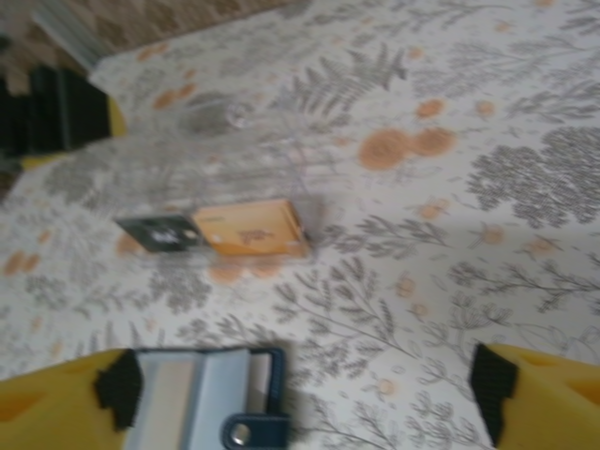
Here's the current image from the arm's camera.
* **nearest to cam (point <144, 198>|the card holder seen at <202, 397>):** the card holder seen at <202, 397>
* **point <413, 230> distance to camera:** 276 mm
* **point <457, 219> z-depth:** 266 mm
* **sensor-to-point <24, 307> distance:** 432 mm
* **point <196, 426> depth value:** 258 mm
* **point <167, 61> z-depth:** 596 mm
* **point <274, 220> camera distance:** 280 mm
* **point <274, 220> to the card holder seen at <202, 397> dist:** 141 mm
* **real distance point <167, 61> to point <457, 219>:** 539 mm
